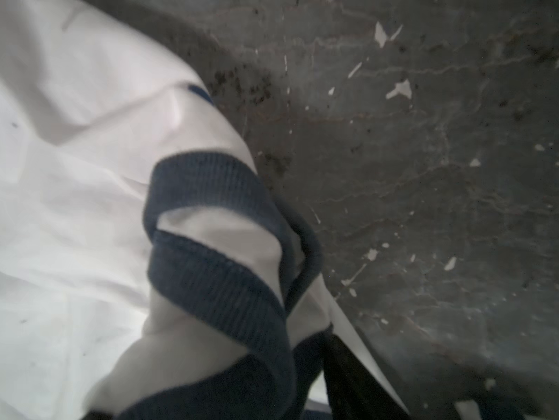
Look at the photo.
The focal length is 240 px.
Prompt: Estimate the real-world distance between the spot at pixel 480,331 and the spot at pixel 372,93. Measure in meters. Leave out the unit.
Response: 0.121

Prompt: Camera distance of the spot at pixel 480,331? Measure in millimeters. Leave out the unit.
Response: 129

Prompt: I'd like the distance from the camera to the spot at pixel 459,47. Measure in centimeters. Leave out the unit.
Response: 11.3

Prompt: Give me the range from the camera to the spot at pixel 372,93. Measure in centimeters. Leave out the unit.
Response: 11.4

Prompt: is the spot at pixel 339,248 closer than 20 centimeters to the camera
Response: yes

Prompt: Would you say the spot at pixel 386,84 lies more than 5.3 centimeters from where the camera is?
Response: yes

